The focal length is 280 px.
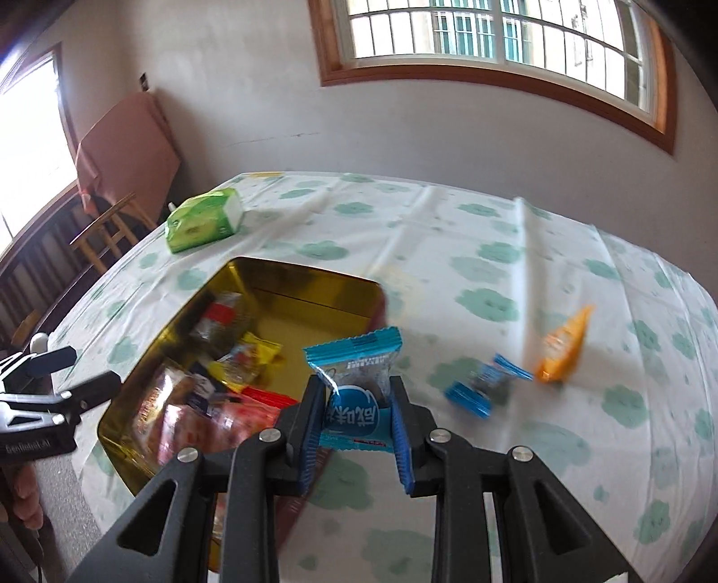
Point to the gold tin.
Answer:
(287,280)

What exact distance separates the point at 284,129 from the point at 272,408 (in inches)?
57.89

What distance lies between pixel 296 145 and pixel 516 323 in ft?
4.59

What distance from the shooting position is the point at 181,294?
0.33 m

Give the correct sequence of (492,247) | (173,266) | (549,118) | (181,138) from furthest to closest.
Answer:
(181,138) → (549,118) → (173,266) → (492,247)

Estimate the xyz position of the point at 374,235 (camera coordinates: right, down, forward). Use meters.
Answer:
(0.028, -0.099, 0.357)

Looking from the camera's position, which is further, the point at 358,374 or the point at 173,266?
the point at 173,266

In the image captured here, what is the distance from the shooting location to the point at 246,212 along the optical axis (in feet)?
1.55

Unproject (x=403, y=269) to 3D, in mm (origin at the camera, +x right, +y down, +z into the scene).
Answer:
(56, -46, 303)

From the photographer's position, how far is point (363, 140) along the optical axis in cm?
106.7

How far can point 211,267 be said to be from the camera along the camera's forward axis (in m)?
0.35

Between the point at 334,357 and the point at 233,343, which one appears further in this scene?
the point at 233,343

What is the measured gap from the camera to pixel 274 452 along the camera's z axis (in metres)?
0.07

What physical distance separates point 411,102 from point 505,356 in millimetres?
1080

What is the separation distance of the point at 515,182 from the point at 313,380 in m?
1.14

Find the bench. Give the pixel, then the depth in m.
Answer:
(494,251), 0.310 m

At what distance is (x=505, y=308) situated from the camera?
0.811ft

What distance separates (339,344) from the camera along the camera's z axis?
0.11m

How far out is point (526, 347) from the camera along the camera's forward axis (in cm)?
20.9
